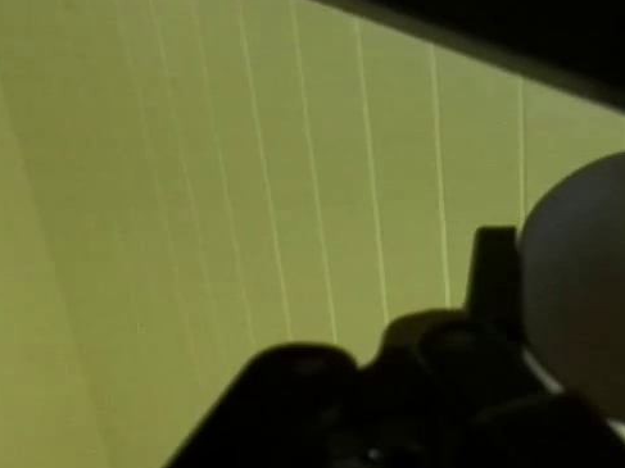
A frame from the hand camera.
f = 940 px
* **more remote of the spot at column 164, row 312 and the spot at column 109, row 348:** The spot at column 109, row 348
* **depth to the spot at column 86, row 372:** 166.0 centimeters
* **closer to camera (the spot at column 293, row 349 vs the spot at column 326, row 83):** The spot at column 293, row 349
